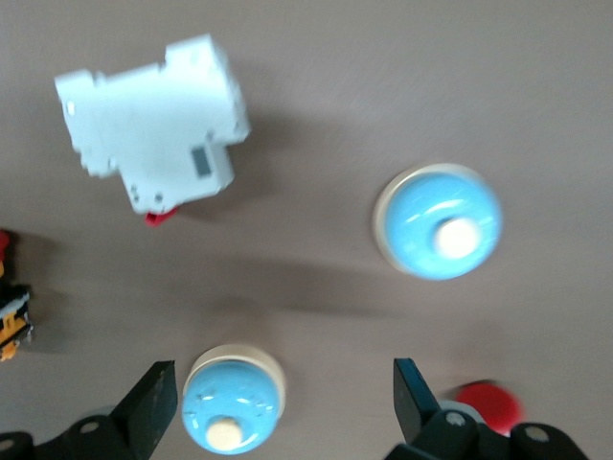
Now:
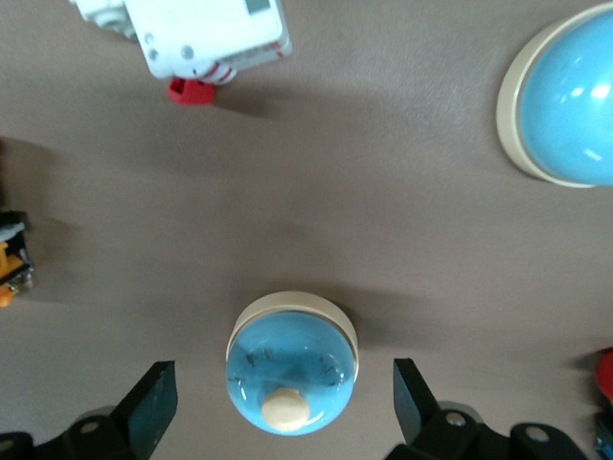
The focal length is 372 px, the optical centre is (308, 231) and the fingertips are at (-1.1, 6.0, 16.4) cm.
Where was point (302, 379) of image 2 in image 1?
[237, 411]
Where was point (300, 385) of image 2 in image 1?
[235, 416]
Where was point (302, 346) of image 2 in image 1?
[237, 387]
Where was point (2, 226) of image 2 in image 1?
[14, 298]
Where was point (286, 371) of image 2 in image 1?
[225, 406]
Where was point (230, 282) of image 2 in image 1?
[187, 338]
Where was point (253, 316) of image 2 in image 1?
[203, 364]
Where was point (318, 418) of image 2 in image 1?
[249, 441]
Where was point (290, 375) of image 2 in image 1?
[228, 409]
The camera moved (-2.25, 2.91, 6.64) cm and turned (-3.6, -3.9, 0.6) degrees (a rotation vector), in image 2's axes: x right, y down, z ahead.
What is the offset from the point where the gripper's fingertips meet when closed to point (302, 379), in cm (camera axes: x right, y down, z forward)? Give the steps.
Match in image 1: (237, 411)
Lens distortion: small
With the camera's turn undone = (237, 411) rotated by (3.6, 3.9, -0.6) degrees = (266, 382)
Disparity in x = 266 - 302 = -36 px
Pixels from centre = 266 - 308 = -42 px
Depth = (focal length × move right - pixels from centre × move ahead) / disparity = (372 × (-2.25) - (-42) × 6.64) / (-36) = (-837 - (-278.88)) / (-36) = -558.12 / (-36) = 15.5 cm
Right of the camera = (x - centre x) × depth / focal length = (302 - 308) × 15.5 / 372 = -0.2 cm
Down from the camera = (y - centre y) × depth / focal length = (379 - 231) × 15.5 / 372 = 6.2 cm
Offset = (right, down, depth) - fingertips = (-0.2, 6.2, 15.5) - (-1.1, 6.0, 16.4) = (0.9, 0.2, -0.9) cm
Would closing now pinch that exact spot? yes
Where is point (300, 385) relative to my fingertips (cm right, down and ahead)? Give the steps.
Match in image 1: (235, 416)
Lens distortion: small
With the camera's turn undone = (235, 416) rotated by (3.6, 3.9, -0.6) degrees = (264, 387)
Disparity in x = 264 - 300 = -36 px
Pixels from centre = 264 - 308 = -44 px
Depth = (focal length × move right - pixels from centre × move ahead) / disparity = (372 × (-2.25) - (-44) × 6.64) / (-36) = (-837 - (-292.16)) / (-36) = -544.84 / (-36) = 15.1 cm
Right of the camera = (x - centre x) × depth / focal length = (300 - 308) × 15.1 / 372 = -0.3 cm
Down from the camera = (y - centre y) × depth / focal length = (385 - 231) × 15.1 / 372 = 6.3 cm
Offset = (right, down, depth) - fingertips = (-0.3, 6.3, 15.1) - (-1.1, 6.0, 16.4) = (0.8, 0.3, -1.3) cm
Would closing now pinch that exact spot? yes
